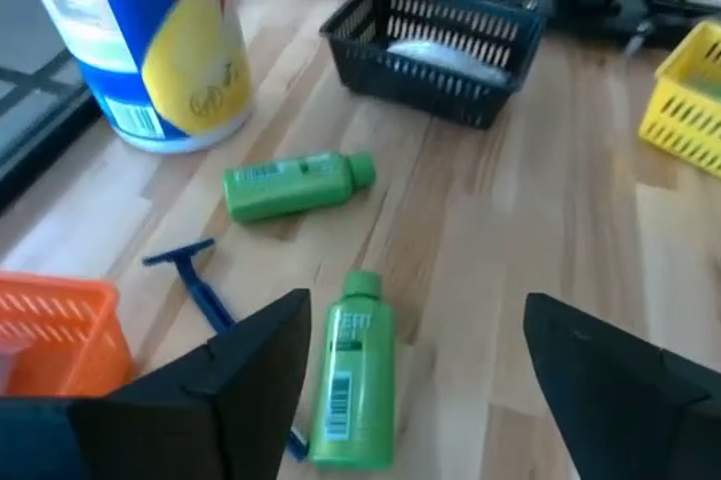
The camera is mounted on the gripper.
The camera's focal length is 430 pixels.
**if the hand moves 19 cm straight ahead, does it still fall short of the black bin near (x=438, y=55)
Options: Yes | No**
Yes

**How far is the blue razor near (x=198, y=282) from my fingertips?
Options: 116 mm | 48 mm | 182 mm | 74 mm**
182 mm

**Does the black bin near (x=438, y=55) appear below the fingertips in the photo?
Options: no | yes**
no

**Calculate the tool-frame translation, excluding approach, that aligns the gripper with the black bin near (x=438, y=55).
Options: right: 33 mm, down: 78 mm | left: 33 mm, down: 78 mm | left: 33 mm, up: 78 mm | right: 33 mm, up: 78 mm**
right: 33 mm, up: 78 mm

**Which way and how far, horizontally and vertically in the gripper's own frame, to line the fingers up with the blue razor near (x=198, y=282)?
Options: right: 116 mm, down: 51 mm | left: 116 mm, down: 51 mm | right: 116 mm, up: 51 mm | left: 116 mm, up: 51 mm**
left: 116 mm, down: 51 mm

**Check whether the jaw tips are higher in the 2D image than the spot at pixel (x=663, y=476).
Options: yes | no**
yes

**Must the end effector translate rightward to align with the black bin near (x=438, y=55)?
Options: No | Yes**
Yes

